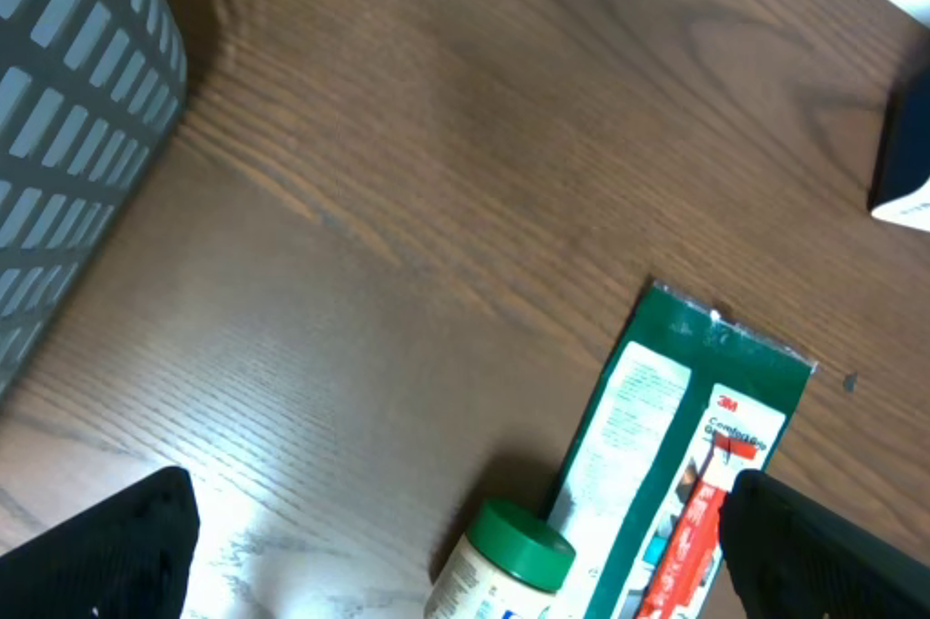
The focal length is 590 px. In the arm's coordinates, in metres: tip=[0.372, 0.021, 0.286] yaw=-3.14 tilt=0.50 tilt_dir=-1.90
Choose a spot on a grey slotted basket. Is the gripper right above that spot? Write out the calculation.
Grey slotted basket: at (28, 64)
Where the gripper would land: (373, 350)
Offset right in the image ≈ -0.119 m
Offset up in the image ≈ 0.107 m
Image right, in the arm's axes = (cos(yaw), sin(yaw)) = (cos(-3.14), sin(-3.14)) = (-1.000, -0.002)
Image up, in the arm's axes = (-sin(yaw), cos(yaw)) = (0.002, -1.000)
Move = offset right · image right + offset up · image up = -0.119 · (-1.000, -0.002) + 0.107 · (0.002, -1.000) = (0.119, -0.107) m
Goal = tip + move = (0.372, 0.021) + (0.119, -0.107) = (0.491, -0.086) m
Distance to move = √(0.119² + (-0.107)²) = 0.160 m
Lined up (within 0.02 m)? 0.160 ≥ 0.02, so no
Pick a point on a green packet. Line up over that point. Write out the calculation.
Green packet: at (702, 382)
Where the gripper would land: (373, 350)
Offset right in the image ≈ 0.227 m
Offset up in the image ≈ -0.022 m
Image right, in the arm's axes = (cos(yaw), sin(yaw)) = (cos(-3.14), sin(-3.14)) = (-1.000, -0.002)
Image up, in the arm's axes = (-sin(yaw), cos(yaw)) = (0.002, -1.000)
Move = offset right · image right + offset up · image up = 0.227 · (-1.000, -0.002) + (-0.022) · (0.002, -1.000) = (-0.227, 0.022) m
Goal = tip + move = (0.372, 0.021) + (-0.227, 0.022) = (0.145, 0.043) m
Distance to move = √((-0.227)² + 0.022²) = 0.228 m
Lined up before the move (within 0.02 m)? 0.228 ≥ 0.02, so no
